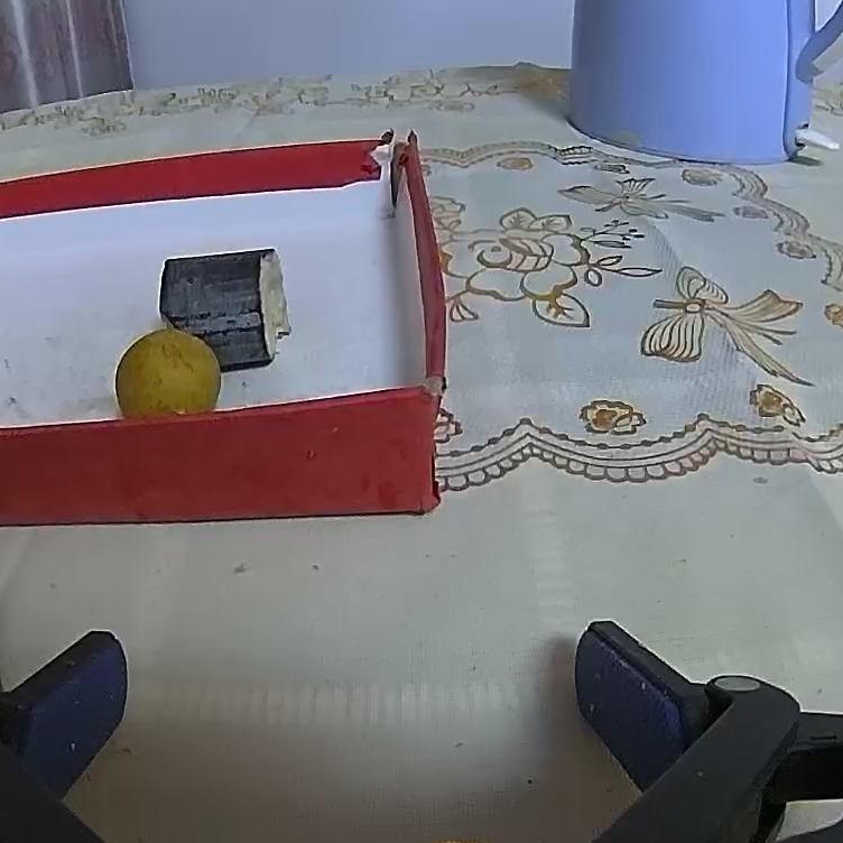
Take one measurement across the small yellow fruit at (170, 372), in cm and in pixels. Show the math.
True size ≈ 2.9 cm
Edges: (116, 372), (220, 372)
Apparent size = 220 - 116 = 104 px
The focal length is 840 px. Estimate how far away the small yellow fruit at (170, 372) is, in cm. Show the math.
Distance = focal length × true size / apparent size = 840 × 2.9 / 104 = 23.4 cm
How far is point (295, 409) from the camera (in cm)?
18.0
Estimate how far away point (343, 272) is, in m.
0.305
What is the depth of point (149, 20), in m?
1.221
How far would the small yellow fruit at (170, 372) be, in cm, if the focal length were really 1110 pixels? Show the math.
Distance = focal length × true size / apparent size = 1110 × 2.9 / 104 = 31.0 cm
